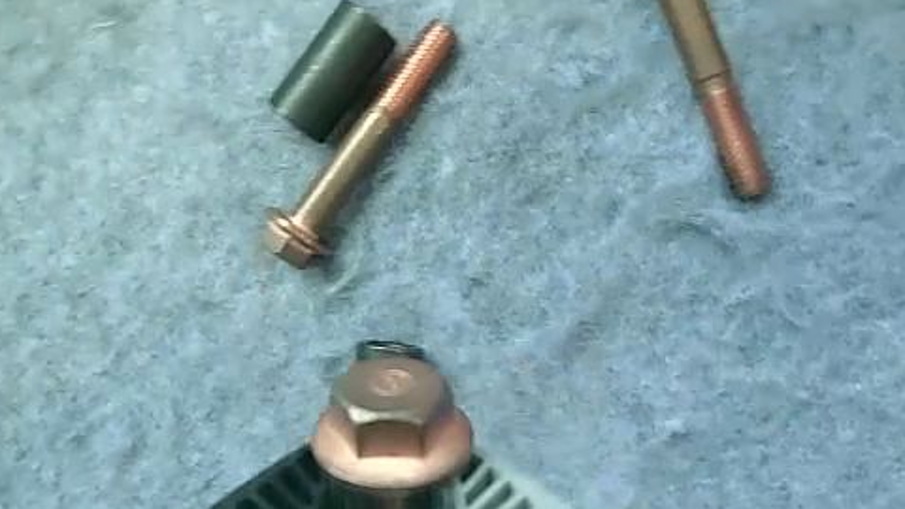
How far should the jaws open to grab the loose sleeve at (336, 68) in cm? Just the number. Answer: 1.8
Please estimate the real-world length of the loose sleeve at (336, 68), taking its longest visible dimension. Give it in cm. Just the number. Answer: 3.4
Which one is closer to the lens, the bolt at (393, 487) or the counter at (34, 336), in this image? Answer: bolt
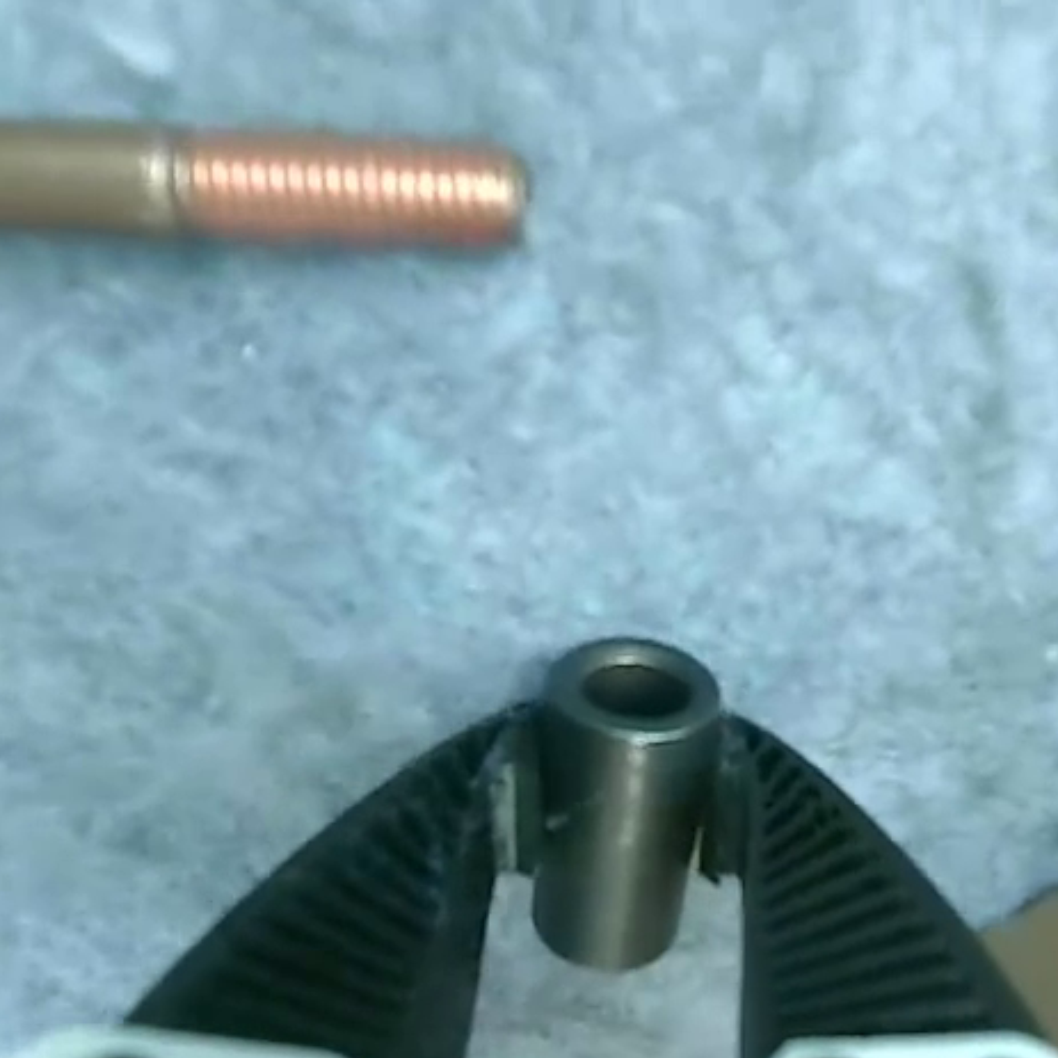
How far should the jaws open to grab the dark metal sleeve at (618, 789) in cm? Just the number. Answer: 1.7
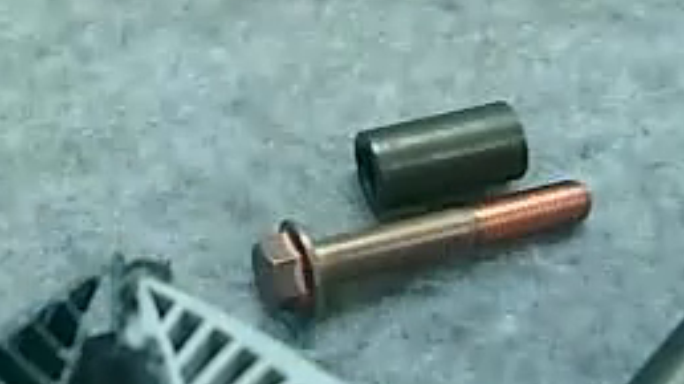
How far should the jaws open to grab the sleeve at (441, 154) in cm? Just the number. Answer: 2.0
